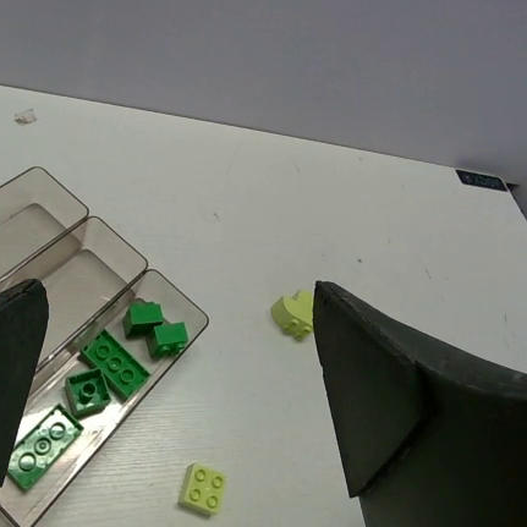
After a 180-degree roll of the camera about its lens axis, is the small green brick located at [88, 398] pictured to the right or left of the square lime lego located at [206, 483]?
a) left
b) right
b)
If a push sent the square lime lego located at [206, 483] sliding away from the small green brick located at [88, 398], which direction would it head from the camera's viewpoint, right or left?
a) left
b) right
b)
